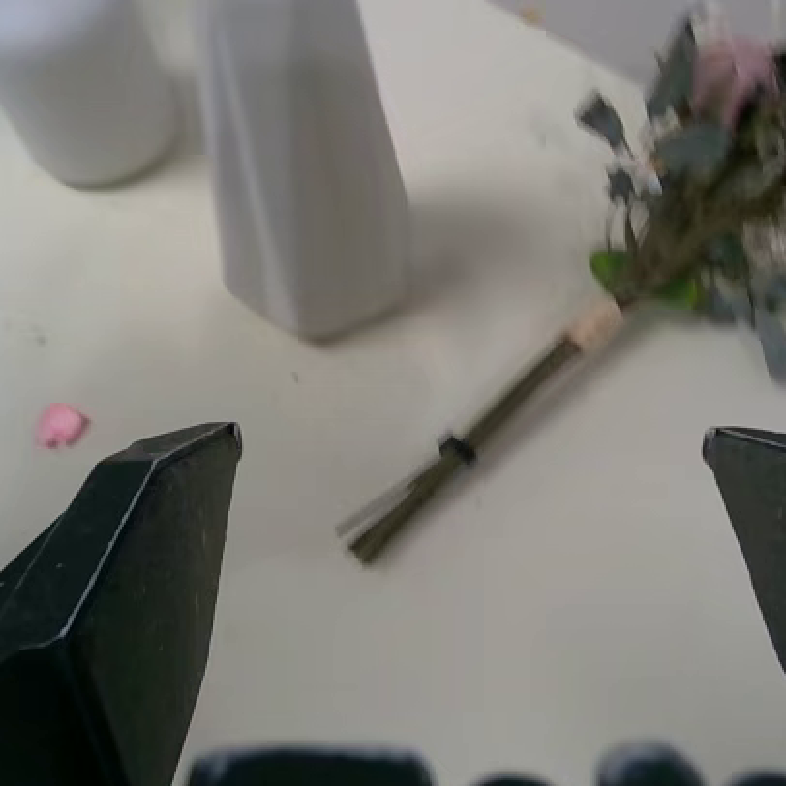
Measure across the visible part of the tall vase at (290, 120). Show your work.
Physical span: about 5.9 cm
Edges: (207, 132), (381, 109)
Span in pixels = sqrt((381 - 207)^2 + (132 - 109)^2) = 176 px
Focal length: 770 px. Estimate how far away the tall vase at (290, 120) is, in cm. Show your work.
Distance = focal length * physical span / span in pixels = 770 * 5.9 / 176 = 25.8 cm
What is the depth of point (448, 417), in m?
0.296
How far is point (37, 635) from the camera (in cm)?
5.7
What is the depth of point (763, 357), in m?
0.306
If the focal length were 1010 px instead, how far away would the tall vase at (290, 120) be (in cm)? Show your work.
Distance = focal length * physical span / span in pixels = 1010 * 5.9 / 176 = 33.9 cm
